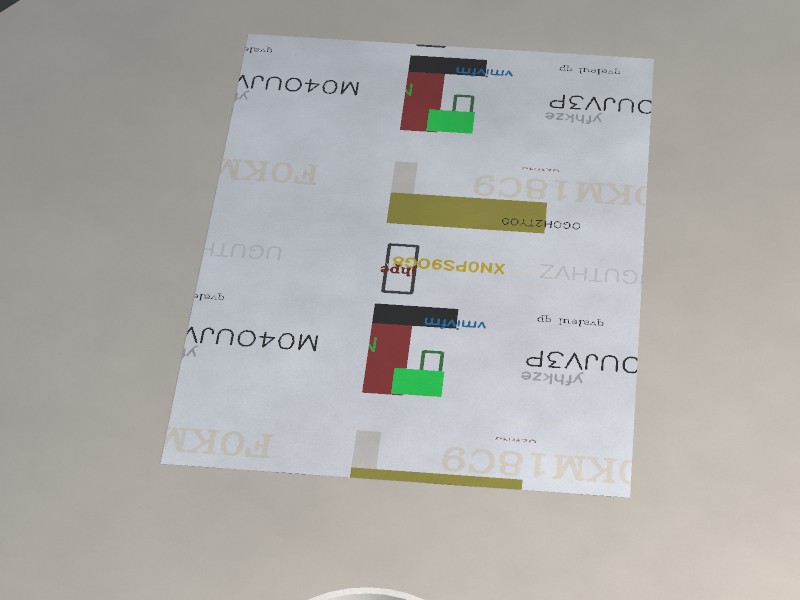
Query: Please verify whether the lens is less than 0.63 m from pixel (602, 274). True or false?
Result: false
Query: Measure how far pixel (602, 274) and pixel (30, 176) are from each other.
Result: I get 0.29 m.
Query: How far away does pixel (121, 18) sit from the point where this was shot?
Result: Roughly 1.52 m from the viewpoint.
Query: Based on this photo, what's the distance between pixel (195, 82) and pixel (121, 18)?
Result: Estimated: 0.07 m.
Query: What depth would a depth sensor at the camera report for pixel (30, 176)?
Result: Close to 1.43 m.
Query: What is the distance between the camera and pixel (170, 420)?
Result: Roughly 1.32 m from the viewpoint.
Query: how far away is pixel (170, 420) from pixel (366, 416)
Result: ~0.09 m
